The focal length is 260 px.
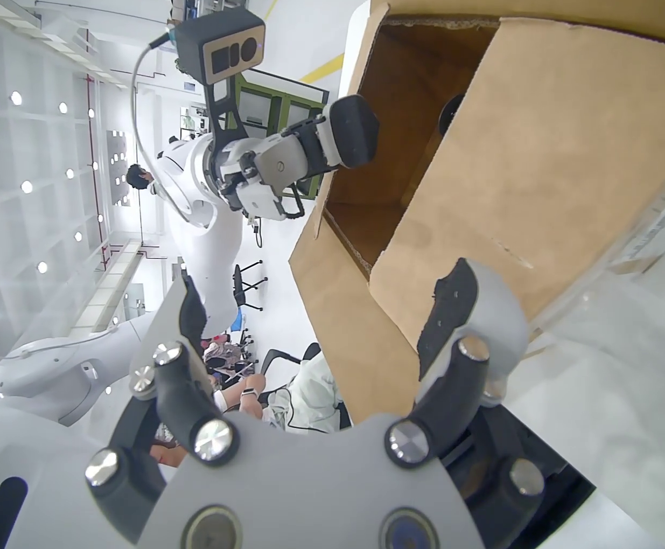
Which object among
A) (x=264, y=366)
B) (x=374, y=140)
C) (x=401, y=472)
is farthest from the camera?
(x=264, y=366)

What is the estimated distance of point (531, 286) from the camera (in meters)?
0.14

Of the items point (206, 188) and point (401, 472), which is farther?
point (206, 188)

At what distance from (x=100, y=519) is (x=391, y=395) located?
30.3cm

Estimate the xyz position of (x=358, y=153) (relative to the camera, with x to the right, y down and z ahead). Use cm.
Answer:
(2.2, -10.9, 22.7)

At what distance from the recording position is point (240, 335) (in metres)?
4.28

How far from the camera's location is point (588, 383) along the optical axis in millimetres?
246

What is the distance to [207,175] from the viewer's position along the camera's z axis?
0.25 meters

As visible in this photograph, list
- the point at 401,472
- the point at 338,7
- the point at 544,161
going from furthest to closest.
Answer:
1. the point at 338,7
2. the point at 544,161
3. the point at 401,472

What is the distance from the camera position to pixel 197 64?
16.3 cm

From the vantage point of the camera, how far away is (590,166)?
11.4 centimetres

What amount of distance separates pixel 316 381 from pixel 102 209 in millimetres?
6818

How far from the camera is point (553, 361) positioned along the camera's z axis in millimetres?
274

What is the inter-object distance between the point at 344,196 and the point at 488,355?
34.2cm

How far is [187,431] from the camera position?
57 millimetres

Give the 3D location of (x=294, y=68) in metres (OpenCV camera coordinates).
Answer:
(-0.424, -2.236, 2.614)

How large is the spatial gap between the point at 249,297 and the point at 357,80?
4.12 meters

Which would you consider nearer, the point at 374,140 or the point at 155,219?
the point at 374,140

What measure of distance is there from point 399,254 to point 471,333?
0.505 ft

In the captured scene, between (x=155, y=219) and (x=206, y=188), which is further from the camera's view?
(x=155, y=219)

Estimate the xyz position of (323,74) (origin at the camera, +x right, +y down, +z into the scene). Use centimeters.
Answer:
(-8.0, -170.4, 206.3)

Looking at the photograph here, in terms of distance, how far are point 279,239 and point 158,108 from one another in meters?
4.68

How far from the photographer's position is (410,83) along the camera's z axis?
28.9 centimetres
